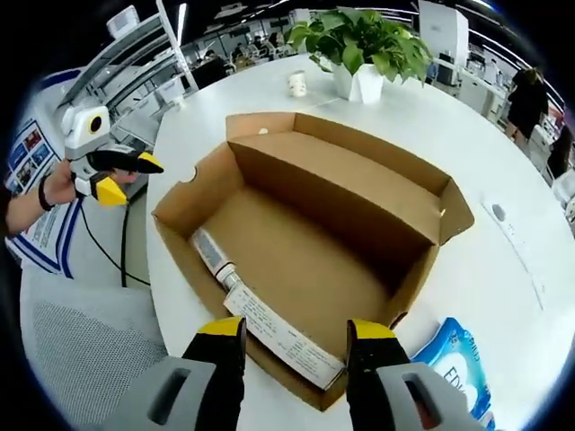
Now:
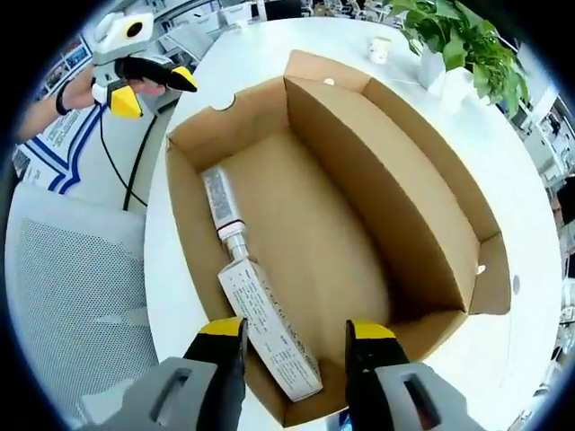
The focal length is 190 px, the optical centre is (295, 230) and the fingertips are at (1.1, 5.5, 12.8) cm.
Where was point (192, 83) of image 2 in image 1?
[158, 165]
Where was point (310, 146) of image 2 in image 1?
[269, 191]
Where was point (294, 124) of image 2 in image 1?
[248, 177]
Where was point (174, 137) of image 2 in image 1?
[158, 213]
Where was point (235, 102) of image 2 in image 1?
[198, 173]
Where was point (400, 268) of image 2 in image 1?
[371, 247]
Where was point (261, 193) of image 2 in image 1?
[242, 238]
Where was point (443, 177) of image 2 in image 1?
[385, 165]
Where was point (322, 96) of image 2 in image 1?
[263, 146]
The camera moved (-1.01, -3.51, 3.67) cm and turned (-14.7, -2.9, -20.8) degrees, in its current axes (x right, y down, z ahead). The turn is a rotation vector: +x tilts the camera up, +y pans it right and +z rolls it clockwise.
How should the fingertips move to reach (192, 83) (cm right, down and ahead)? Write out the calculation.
In image 1: (158, 165)
Lens distortion: too large to triangulate
Depth: about 14.5 cm
Right of the camera: about -11.9 cm
Down from the camera: about -17.2 cm
Offset = (right, down, depth) - fingertips = (-11.9, -17.2, 14.5) - (1.1, 5.5, 12.8) = (-13.0, -22.7, 1.7) cm
Would closing now pinch that exact spot? no
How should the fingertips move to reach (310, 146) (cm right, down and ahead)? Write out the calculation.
In image 1: (269, 191)
Lens distortion: too large to triangulate
Depth: about 22.6 cm
Right of the camera: about 1.9 cm
Down from the camera: about -10.8 cm
Offset = (right, down, depth) - fingertips = (1.9, -10.8, 22.6) - (1.1, 5.5, 12.8) = (0.8, -16.3, 9.8) cm
Would closing now pinch that exact spot? no
